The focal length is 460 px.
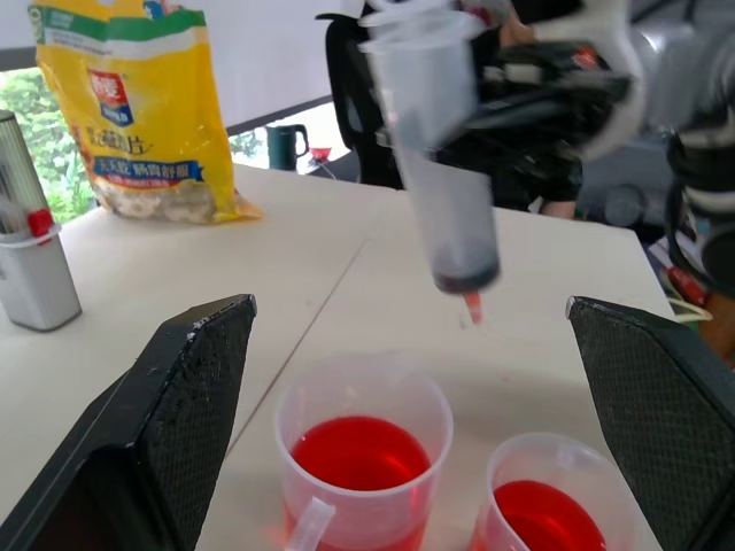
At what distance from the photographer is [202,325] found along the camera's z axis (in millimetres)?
77

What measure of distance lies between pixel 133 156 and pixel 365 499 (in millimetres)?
480

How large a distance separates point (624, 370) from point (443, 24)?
15.4 centimetres

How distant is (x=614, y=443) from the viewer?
0.275ft

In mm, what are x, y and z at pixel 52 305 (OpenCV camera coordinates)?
(-282, 24, 399)

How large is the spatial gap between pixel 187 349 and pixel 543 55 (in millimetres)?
212

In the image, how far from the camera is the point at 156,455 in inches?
2.33

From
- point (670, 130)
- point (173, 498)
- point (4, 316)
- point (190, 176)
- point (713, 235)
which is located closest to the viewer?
point (173, 498)

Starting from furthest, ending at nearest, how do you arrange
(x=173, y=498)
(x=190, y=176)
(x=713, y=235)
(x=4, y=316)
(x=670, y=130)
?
(x=190, y=176) > (x=4, y=316) > (x=713, y=235) > (x=670, y=130) > (x=173, y=498)

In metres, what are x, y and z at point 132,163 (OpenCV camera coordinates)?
(-0.274, -0.135, 0.522)

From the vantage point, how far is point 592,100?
0.193 meters

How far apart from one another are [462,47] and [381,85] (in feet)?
0.114

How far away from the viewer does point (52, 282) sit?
1.292 ft

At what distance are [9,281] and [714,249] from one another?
1.818 ft

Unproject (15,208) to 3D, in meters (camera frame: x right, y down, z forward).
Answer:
(-0.284, -0.057, 0.358)

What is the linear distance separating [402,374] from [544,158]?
142mm

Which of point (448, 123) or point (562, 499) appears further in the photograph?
point (562, 499)

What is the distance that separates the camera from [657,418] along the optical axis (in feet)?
0.236

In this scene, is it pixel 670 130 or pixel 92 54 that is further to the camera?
pixel 92 54

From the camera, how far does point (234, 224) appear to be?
610mm

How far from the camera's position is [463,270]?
231mm

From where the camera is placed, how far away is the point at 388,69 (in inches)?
7.10

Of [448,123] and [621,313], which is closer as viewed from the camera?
[621,313]
